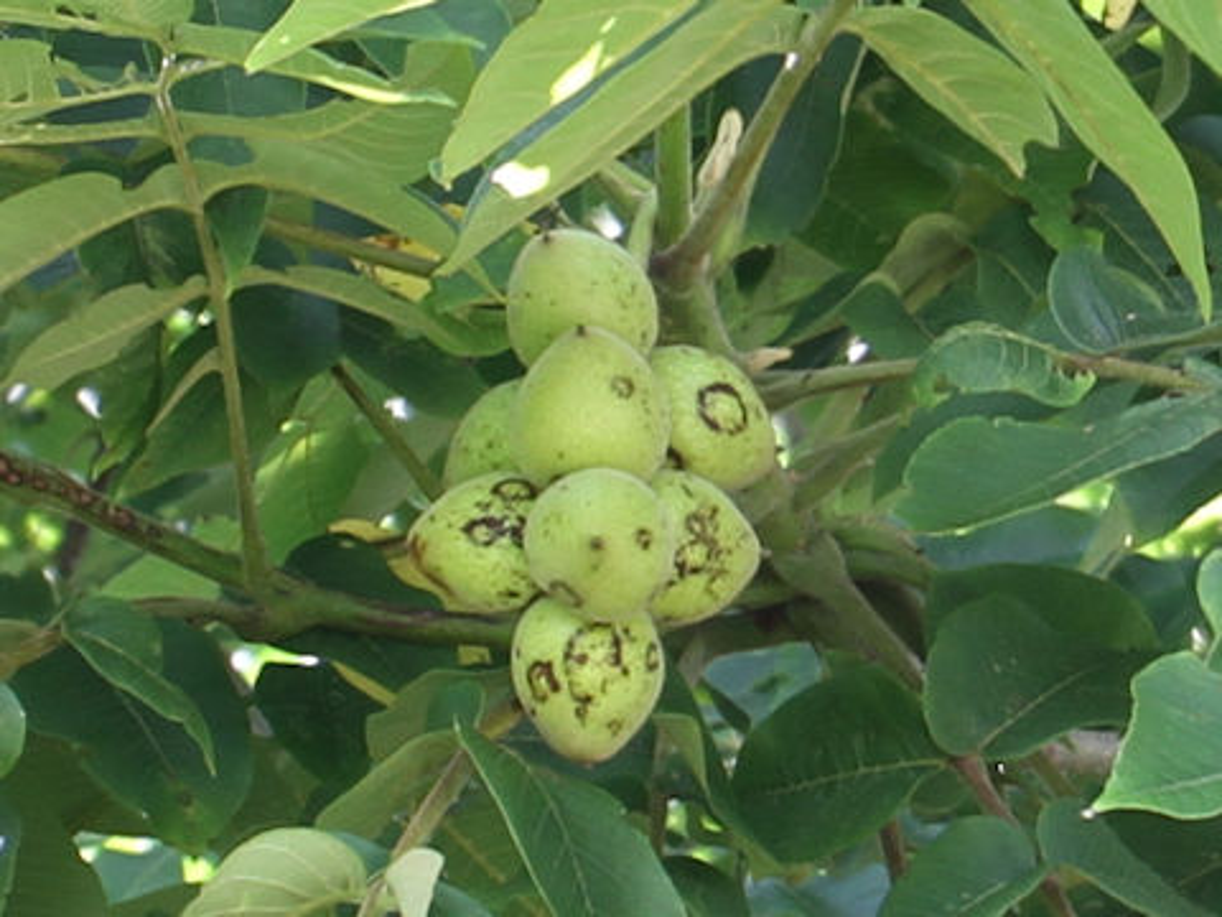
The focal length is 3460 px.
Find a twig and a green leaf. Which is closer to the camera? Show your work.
Twig: pixel (222, 347), depth ≈ 101.5 cm
Green leaf: pixel (296, 64), depth ≈ 84.7 cm
Depths: 84.7 < 101.5
Closer to the camera: green leaf
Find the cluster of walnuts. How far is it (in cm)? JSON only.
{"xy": [596, 495], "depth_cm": 88.0}
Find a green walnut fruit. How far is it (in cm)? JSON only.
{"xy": [586, 678], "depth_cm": 88.6}
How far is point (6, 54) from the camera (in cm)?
88.0
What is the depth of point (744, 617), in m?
1.170
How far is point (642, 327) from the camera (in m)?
0.939
